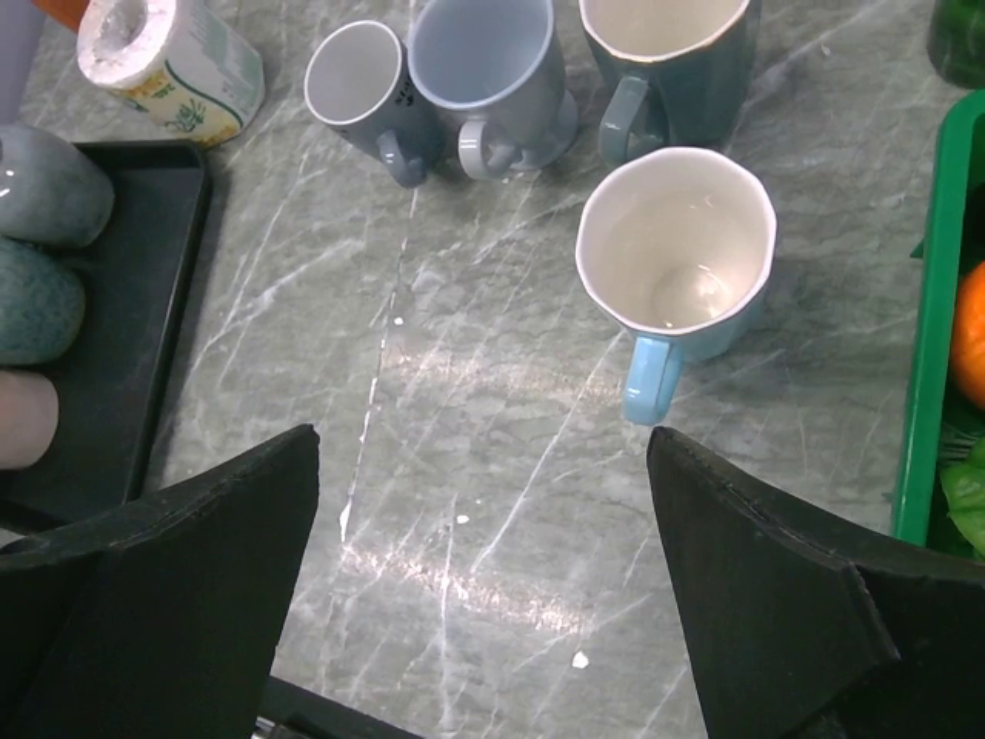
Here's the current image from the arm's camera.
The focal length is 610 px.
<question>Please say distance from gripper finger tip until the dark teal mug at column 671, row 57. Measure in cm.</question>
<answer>About 21.2 cm.</answer>
